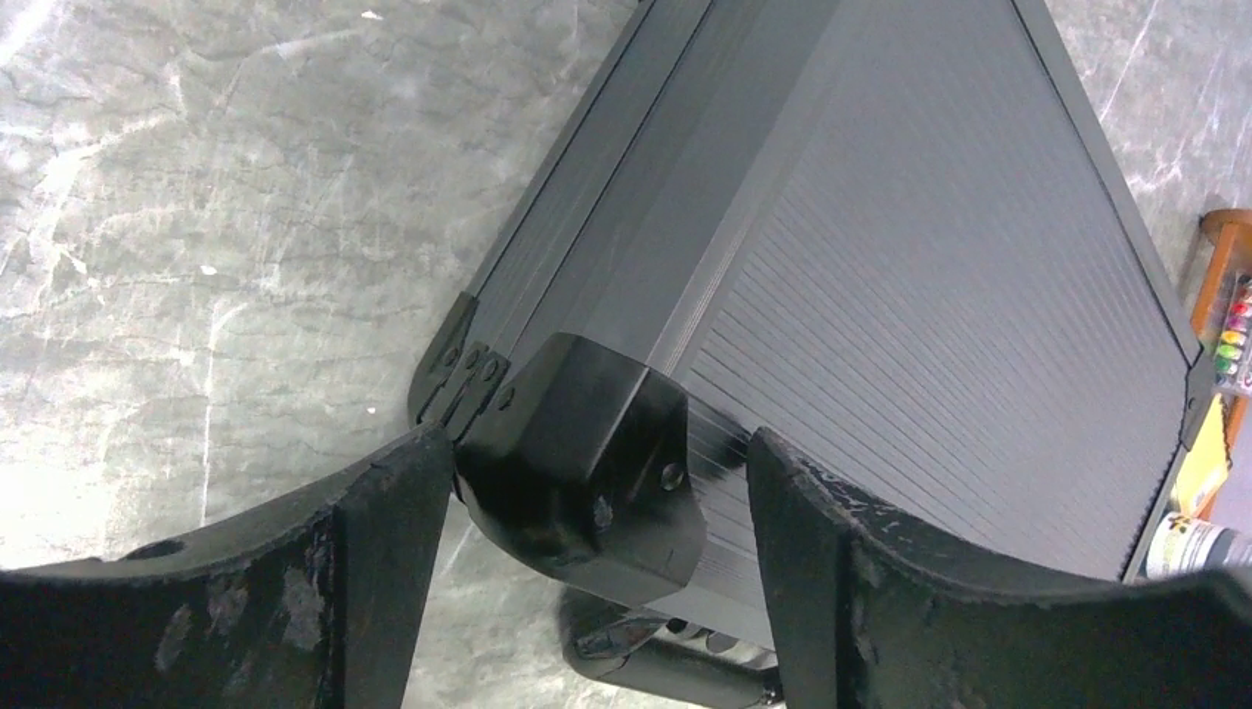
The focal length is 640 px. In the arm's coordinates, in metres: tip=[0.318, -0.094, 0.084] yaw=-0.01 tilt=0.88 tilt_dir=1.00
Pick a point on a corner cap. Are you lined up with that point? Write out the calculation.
Corner cap: pixel (589, 458)
Where the gripper would land if it went straight down: (598, 433)
Error right in the image ≈ -0.014 m
Error up in the image ≈ 0.003 m
Image right, in the arm's axes = (cos(yaw), sin(yaw)) = (cos(-0.01), sin(-0.01)) = (1.000, -0.010)
Image up, in the arm's axes = (-sin(yaw), cos(yaw)) = (0.010, 1.000)
Move = error right × image right + error up × image up = -0.014 × (1.000, -0.010) + 0.003 × (0.010, 1.000) = (-0.014, 0.003) m
Target = tip + move = (0.318, -0.094) + (-0.014, 0.003) = (0.304, -0.091) m
Distance to move = √((-0.014)² + 0.003²) = 0.014 m
Lined up (within 0.02 m)? 0.014 < 0.02, so yes
